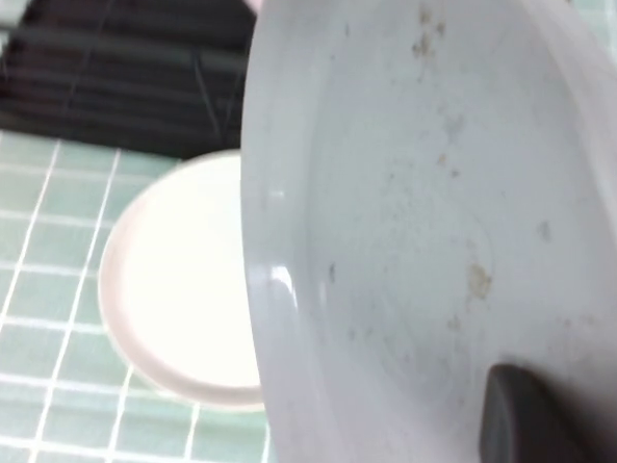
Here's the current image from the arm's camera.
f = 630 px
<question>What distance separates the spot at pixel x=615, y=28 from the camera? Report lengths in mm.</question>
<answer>approximately 519 mm</answer>
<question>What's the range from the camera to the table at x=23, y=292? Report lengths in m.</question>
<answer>approximately 0.447 m</answer>
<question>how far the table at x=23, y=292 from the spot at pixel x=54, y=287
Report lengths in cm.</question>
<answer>approximately 2.2 cm</answer>
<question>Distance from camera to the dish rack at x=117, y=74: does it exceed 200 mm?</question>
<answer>yes</answer>
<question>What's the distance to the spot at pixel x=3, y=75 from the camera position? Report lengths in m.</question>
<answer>approximately 0.513 m</answer>
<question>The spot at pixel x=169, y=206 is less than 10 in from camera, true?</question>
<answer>no</answer>
